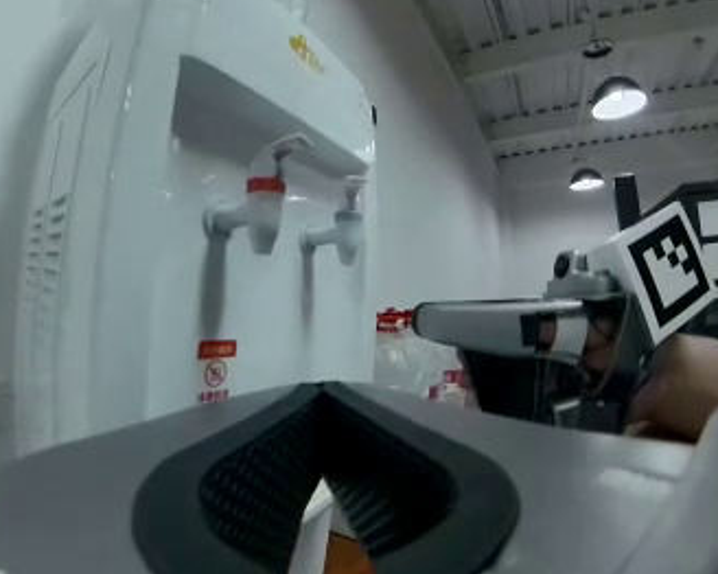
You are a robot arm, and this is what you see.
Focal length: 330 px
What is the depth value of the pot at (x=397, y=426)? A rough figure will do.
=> No pot in this image
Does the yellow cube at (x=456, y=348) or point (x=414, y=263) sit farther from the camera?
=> Not found
What's the spatial distance between point (x=392, y=169) and the dispenser at (x=189, y=237)? A rough figure will do.
=> 151 cm
